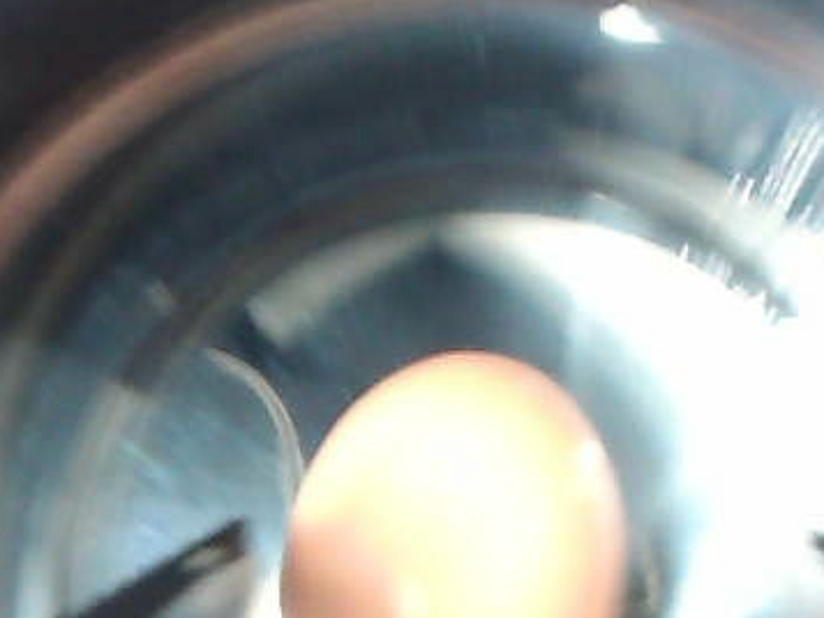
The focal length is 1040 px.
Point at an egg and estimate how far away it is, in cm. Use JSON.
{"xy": [453, 568], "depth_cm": 12.4}
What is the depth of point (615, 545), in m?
0.133
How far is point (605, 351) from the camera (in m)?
0.191
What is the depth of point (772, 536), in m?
0.180
